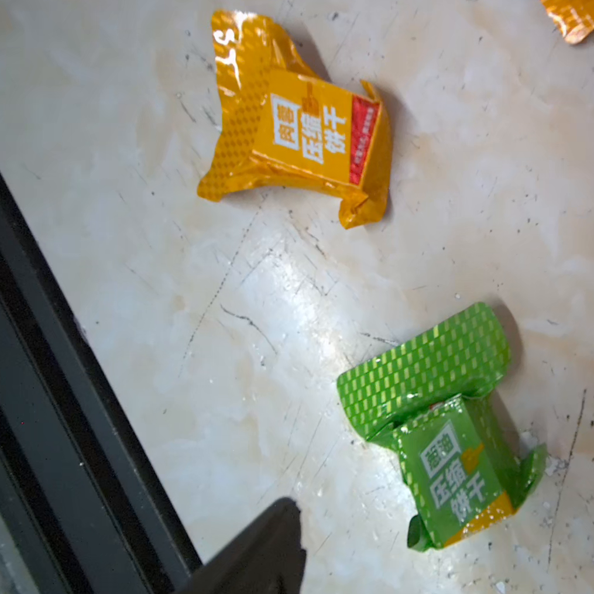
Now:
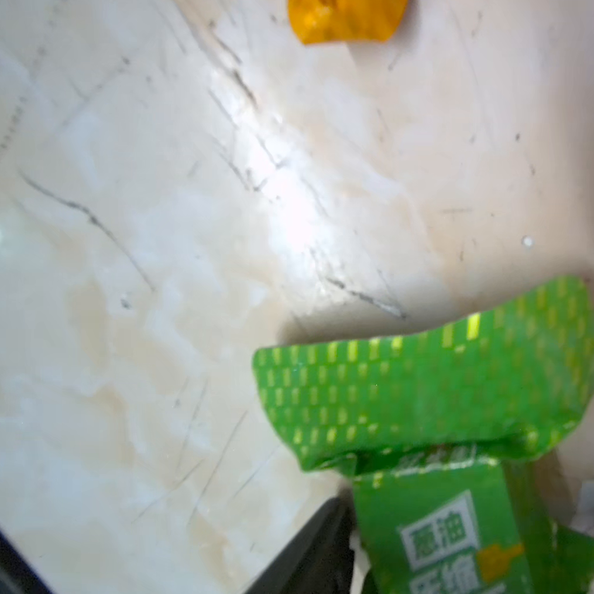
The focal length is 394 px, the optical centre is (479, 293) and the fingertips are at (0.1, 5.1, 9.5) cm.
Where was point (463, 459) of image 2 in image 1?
[446, 403]
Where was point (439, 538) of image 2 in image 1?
[440, 452]
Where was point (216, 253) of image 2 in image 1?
[307, 329]
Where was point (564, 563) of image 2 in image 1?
[520, 475]
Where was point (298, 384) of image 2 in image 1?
[360, 386]
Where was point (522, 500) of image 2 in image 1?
[479, 420]
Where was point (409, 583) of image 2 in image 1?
[430, 487]
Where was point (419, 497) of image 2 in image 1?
[427, 431]
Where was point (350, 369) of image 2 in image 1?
[384, 368]
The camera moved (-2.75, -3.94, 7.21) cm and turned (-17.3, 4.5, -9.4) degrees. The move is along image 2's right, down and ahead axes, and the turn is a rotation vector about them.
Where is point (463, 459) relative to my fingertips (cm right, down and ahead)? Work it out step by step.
Same point in image 1: (446, 403)
Lens distortion: small
Corrected for the turn = (446, 403) rotated by (17.3, -4.5, 9.4) degrees = (409, 273)
Disparity in y = 273 − 459 = -186 px
Pixels from centre = 273 − 293 = -20 px
Depth = (focal length × move down − pixels from centre × move ahead) / disparity = (394 × (-3.94) − (-20) × 7.21) / (-186) = (-1552.36 − (-144.2)) / (-186) = -1408.16 / (-186) = 7.6 cm
Right of the camera ≈ -0.3 cm
Down from the camera ≈ 3.0 cm
Offset = (right, down, depth) − fingertips = (-0.3, 3.0, 7.6) − (0.1, 5.1, 9.5) = (-0.4, -2.1, -1.9) cm
If I closed now, would that point be between the fingertips? no
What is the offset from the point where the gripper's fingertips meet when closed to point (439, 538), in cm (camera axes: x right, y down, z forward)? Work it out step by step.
Same point in image 1: (440, 452)
Lens distortion: small
Corrected for the turn = (440, 452) rotated by (17.3, -4.5, 9.4) degrees = (397, 316)
Disparity in y = 316 − 538 = -222 px
Pixels from centre = 316 − 293 = 23 px
Depth = (focal length × move down − pixels from centre × move ahead) / disparity = (394 × (-3.94) − 23 × 7.21) / (-222) = (-1552.36 − 165.83) / (-222) = -1718.19 / (-222) = 7.7 cm
Right of the camera ≈ -0.8 cm
Down from the camera ≈ 4.5 cm
Offset = (right, down, depth) − fingertips = (-0.8, 4.5, 7.7) − (0.1, 5.1, 9.5) = (-0.9, -0.6, -1.8) cm
If I closed now, would that point be between the fingertips? maybe
